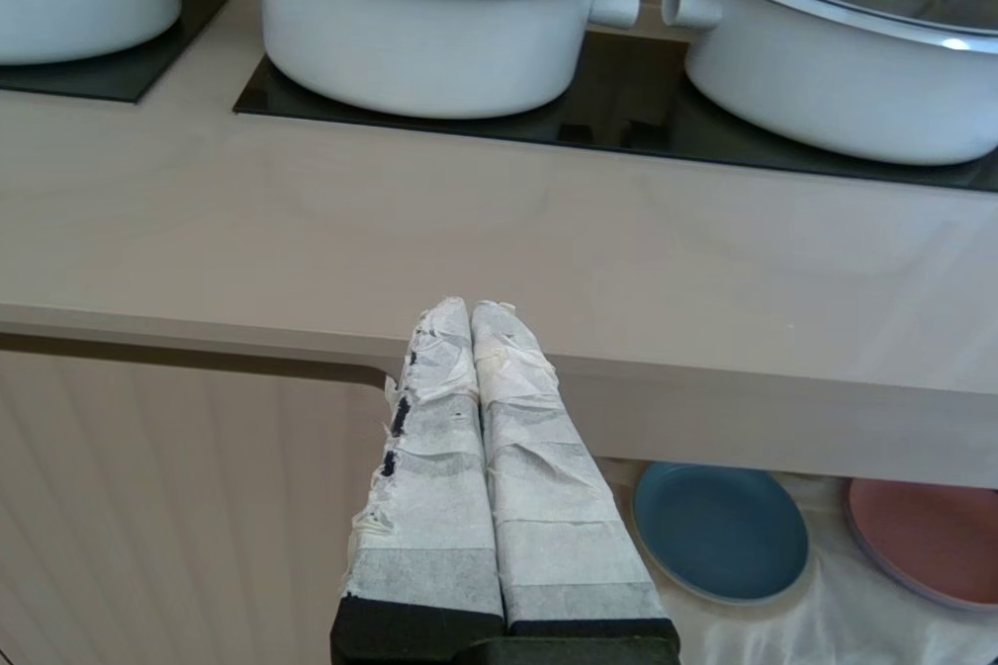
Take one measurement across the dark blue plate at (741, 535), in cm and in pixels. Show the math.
True span ≈ 18.9 cm
Edge pixels: (638, 527), (808, 541)
Apparent span = sqrt((808 - 638)^2 + (541 - 527)^2) = 171 px
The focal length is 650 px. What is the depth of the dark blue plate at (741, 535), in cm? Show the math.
Distance from the camera = focal length * true span / apparent span = 650 * 18.9 / 171 = 71.8 cm
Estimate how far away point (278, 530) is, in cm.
48.5
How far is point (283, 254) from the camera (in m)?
0.41
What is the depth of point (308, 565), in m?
0.52
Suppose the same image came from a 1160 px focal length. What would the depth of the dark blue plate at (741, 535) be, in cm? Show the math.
Distance from the camera = focal length * true span / apparent span = 1160 * 18.9 / 171 = 128.2 cm
